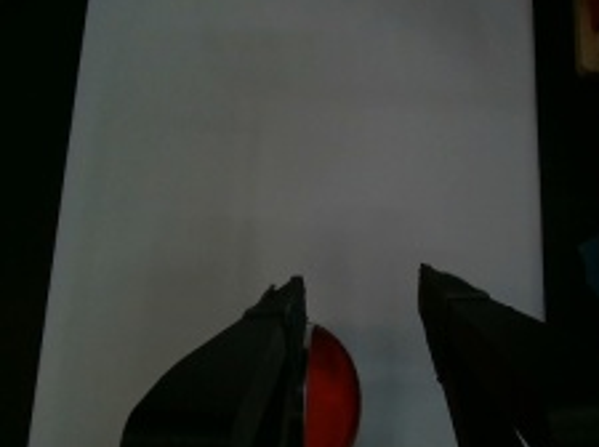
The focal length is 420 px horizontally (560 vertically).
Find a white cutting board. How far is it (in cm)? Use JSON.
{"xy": [339, 97], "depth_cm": 25.0}
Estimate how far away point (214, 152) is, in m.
0.244
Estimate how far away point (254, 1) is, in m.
0.260
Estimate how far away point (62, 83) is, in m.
0.250
